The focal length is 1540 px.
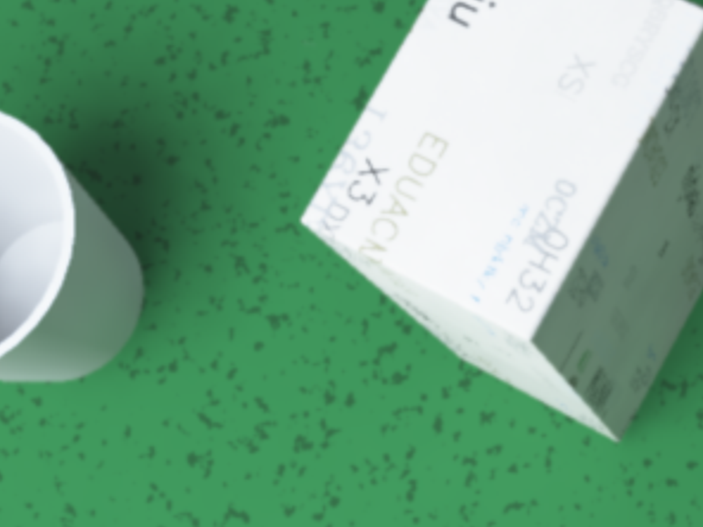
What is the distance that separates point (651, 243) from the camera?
412mm

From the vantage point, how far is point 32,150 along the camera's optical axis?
1.712 ft

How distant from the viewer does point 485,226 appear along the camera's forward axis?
1.164 ft

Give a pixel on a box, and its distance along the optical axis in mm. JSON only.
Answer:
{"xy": [542, 172], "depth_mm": 354}

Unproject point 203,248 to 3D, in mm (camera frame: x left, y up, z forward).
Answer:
(53, 5, 573)

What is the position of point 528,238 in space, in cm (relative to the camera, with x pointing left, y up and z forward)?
(-4.1, 0.6, 35.1)

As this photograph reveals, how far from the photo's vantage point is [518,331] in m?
0.347

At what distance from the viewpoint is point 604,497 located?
0.509 metres

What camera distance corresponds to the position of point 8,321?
583 millimetres

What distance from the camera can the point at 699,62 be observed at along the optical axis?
36.5cm

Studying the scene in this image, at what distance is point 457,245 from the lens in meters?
0.356
